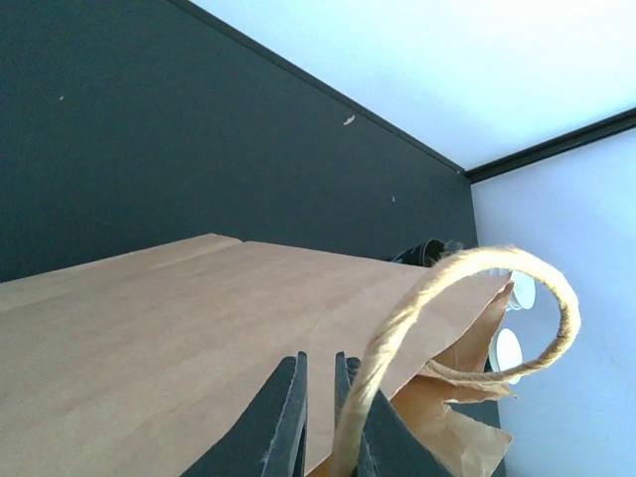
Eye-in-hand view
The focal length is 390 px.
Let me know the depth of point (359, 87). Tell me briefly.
Around 27.2 in.
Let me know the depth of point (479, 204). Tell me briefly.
Around 38.5 in.
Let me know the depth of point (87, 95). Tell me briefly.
Around 15.5 in.
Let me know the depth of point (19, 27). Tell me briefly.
Around 14.4 in.
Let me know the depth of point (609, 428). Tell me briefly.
Around 27.5 in.
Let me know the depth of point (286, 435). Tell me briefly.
Around 2.5 in.
